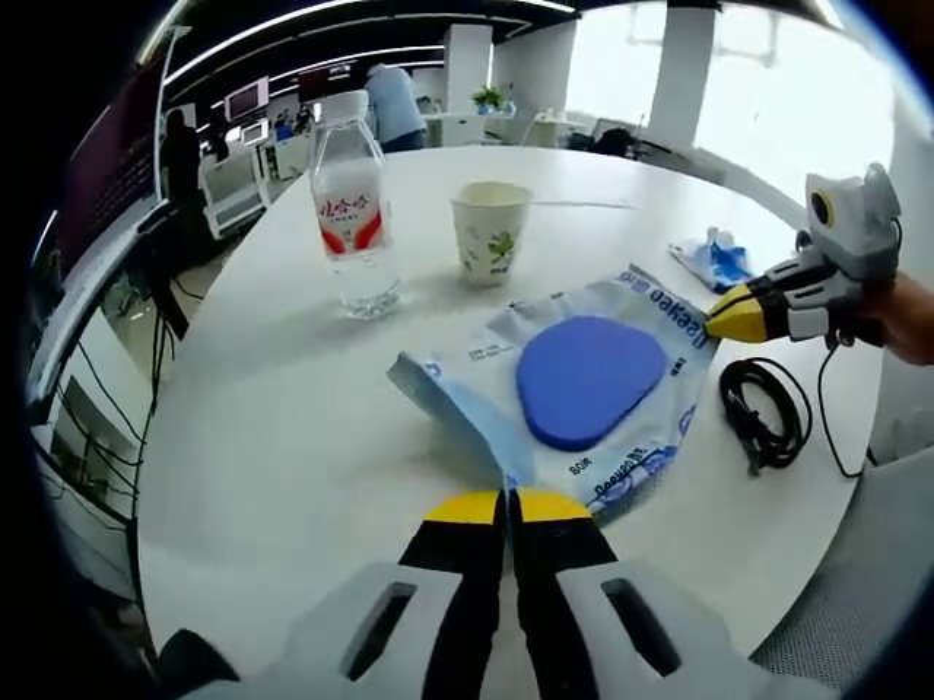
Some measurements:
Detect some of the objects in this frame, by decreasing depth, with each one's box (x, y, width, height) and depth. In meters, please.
1. green potted plant: [473, 86, 32, 28]; 2.553 m
2. crumpled blue wrapper: [668, 228, 85, 65]; 0.344 m
3. paper cup: [452, 182, 81, 104]; 0.219 m
4. blue foam pad: [517, 316, 150, 135]; 0.168 m
5. clear plastic bottle: [311, 90, 89, 228]; 0.151 m

